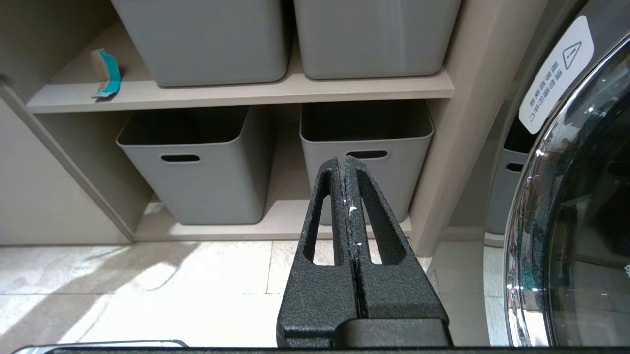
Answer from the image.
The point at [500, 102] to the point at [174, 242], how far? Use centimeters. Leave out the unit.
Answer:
81.6
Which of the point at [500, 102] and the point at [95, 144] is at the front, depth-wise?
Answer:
point at [500, 102]
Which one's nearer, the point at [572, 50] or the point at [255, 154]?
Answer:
point at [572, 50]
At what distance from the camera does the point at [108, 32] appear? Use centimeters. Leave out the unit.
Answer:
73.0
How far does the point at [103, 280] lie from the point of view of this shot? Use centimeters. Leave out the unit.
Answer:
79.5
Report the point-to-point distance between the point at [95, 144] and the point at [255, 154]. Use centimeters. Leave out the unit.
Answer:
34.6
